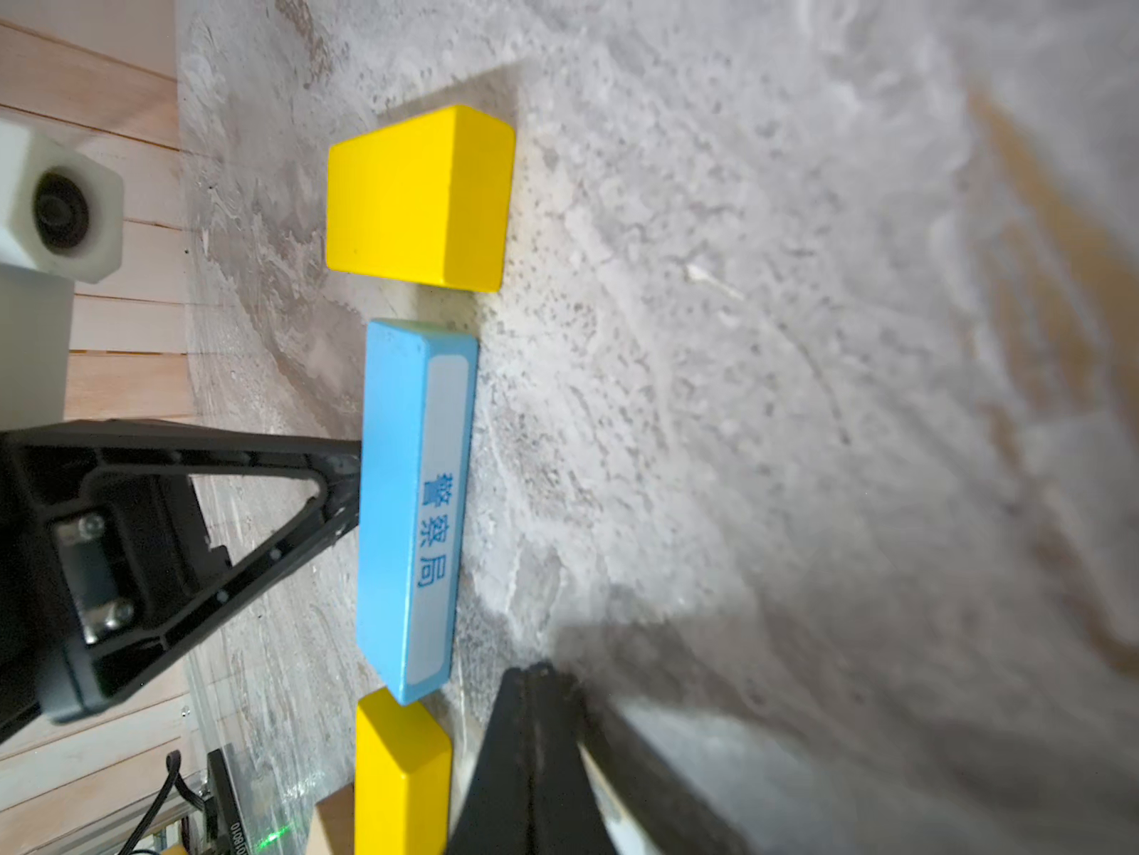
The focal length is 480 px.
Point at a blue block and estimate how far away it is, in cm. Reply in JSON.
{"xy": [418, 360], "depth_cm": 9.8}
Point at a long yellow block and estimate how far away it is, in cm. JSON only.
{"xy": [418, 179], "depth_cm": 9.3}
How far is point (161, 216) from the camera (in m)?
0.442
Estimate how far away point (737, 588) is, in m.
0.068
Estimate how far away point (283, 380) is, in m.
0.221
